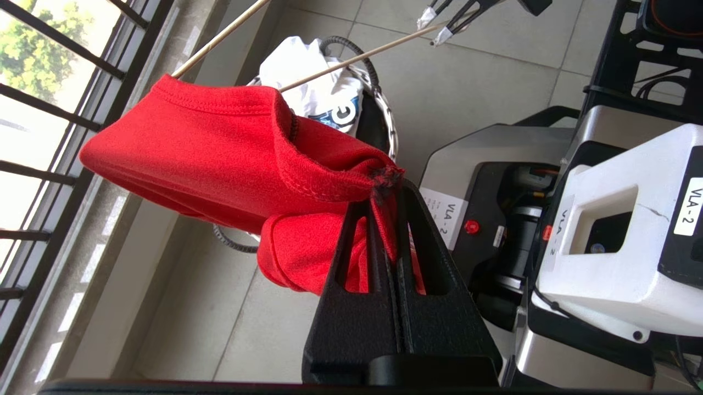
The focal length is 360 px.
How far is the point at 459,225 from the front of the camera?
691 millimetres

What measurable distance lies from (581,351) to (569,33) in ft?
2.911

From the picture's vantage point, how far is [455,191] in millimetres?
703

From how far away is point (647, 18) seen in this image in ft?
1.525

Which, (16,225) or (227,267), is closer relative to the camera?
(16,225)

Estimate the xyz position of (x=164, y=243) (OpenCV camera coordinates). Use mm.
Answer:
(-520, 118, 983)

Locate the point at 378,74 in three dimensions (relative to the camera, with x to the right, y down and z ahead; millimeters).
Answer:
(78, -370, 1040)

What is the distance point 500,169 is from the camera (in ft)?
2.302

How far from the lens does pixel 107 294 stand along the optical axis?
0.840m

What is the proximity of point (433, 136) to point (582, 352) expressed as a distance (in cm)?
66.4

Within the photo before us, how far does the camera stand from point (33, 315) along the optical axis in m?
0.768

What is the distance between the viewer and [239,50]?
101.8cm

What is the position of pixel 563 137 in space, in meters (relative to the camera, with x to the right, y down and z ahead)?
(0.407, -0.122, 0.678)

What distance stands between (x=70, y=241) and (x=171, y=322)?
37.4 cm

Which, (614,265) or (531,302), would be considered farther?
(531,302)

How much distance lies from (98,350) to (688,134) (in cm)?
115.0

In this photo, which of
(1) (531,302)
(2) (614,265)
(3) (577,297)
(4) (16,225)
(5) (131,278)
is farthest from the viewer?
(5) (131,278)

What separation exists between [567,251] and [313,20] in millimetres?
1010

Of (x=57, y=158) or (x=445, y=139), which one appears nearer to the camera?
(x=57, y=158)

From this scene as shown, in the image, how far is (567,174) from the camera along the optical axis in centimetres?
48.8

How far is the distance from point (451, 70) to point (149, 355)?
119.7 centimetres

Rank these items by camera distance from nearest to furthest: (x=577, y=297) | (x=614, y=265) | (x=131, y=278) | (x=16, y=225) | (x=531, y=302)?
1. (x=614, y=265)
2. (x=577, y=297)
3. (x=531, y=302)
4. (x=16, y=225)
5. (x=131, y=278)

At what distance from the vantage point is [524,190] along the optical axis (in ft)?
2.536
